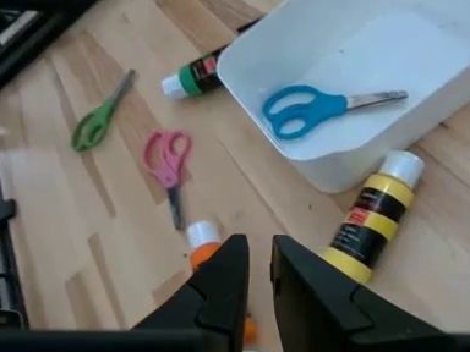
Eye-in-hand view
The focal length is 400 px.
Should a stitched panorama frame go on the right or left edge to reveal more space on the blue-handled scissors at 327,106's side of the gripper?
Right.
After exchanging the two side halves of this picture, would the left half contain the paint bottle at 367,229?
Yes.
